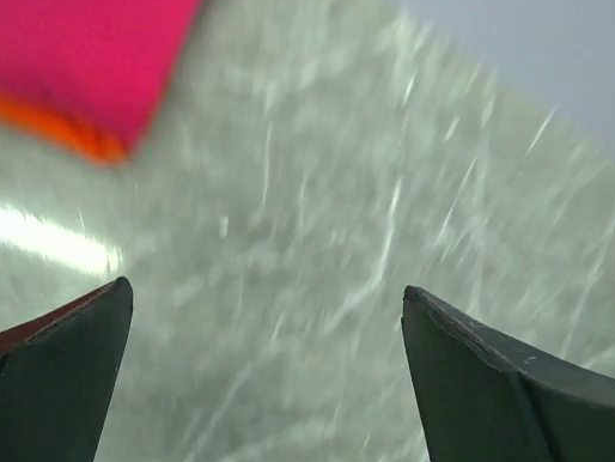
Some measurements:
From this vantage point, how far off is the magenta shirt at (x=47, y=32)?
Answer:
Around 31.1 centimetres.
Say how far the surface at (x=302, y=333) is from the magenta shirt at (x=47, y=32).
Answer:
Around 28.8 centimetres.
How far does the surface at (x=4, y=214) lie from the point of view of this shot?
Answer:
Around 30.1 centimetres.
